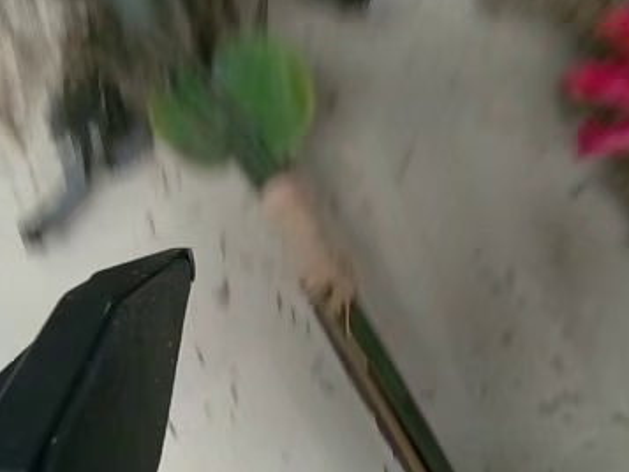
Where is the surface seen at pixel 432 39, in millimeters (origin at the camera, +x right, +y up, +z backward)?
(34, 57, -197)

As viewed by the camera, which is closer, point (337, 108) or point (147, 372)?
point (147, 372)

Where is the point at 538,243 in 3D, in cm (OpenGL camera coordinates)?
(5.9, -0.2, -17.9)

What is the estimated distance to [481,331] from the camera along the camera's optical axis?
17.4cm

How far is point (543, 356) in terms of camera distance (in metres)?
0.171

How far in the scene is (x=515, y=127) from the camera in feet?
0.617

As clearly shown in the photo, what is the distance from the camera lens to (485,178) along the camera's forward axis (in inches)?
7.30

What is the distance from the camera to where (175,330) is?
0.328ft

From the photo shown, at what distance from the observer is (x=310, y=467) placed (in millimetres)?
169

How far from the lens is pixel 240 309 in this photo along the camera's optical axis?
0.181 meters

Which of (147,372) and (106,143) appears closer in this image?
(147,372)

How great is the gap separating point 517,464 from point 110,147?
0.131 m

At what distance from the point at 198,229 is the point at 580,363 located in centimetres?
10.5

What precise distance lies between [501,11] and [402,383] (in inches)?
4.33

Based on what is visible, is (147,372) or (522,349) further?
(522,349)

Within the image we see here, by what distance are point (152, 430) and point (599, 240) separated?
132mm

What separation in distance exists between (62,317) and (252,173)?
0.104m

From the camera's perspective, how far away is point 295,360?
0.578 ft

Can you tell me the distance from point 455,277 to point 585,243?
0.117 feet

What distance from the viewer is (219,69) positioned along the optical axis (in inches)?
6.60

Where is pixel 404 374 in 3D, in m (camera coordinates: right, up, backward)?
(0.023, -0.035, -0.173)
